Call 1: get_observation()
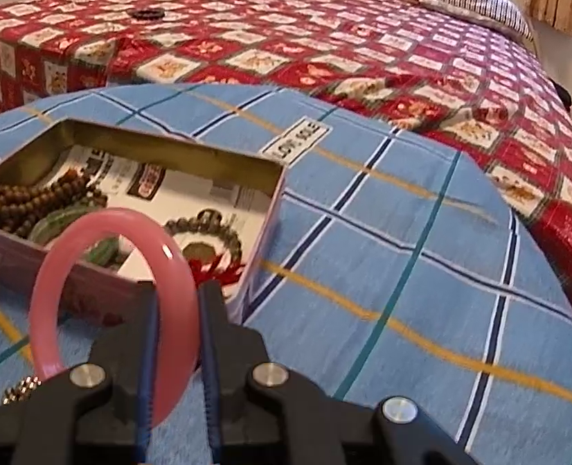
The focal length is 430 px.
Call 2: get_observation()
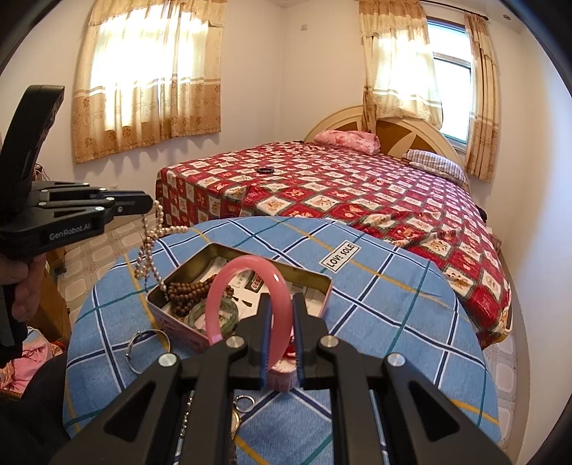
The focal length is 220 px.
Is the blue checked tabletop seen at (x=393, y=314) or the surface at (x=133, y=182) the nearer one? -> the blue checked tabletop seen at (x=393, y=314)
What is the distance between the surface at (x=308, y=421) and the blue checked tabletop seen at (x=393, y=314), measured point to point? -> approximately 7.4in
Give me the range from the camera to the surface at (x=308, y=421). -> approximately 6.3in
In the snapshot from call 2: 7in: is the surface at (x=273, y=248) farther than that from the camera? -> yes
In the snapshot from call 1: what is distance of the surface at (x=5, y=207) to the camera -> approximately 9.7in
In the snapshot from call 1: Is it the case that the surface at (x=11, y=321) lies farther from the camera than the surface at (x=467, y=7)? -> no
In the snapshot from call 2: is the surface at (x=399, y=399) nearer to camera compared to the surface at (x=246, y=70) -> yes
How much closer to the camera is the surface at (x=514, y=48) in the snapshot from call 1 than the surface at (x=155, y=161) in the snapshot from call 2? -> 11.1in
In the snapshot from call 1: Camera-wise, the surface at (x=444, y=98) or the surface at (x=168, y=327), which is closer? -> the surface at (x=168, y=327)
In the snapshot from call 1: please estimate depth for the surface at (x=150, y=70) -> approximately 23.1in
